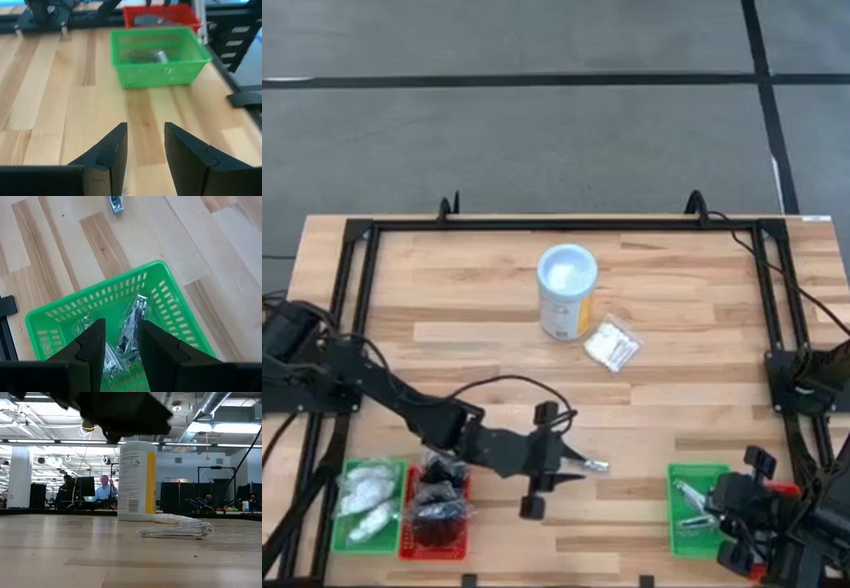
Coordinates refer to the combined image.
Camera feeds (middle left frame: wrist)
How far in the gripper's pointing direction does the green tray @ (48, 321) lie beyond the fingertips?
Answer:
Roughly 3.2 inches ahead of the tips.
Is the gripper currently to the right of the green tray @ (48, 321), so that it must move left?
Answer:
Yes
